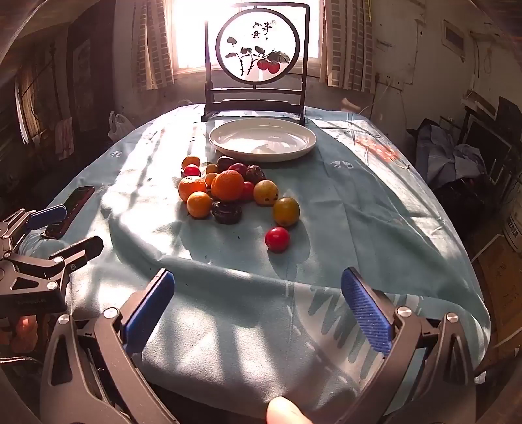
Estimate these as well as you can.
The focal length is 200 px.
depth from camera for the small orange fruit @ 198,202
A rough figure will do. That's 274 millimetres.
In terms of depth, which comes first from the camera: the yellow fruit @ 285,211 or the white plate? Closer: the yellow fruit
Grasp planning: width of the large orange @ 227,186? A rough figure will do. Something like 46 millimetres.
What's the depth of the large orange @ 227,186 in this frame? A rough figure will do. Close to 271 millimetres.
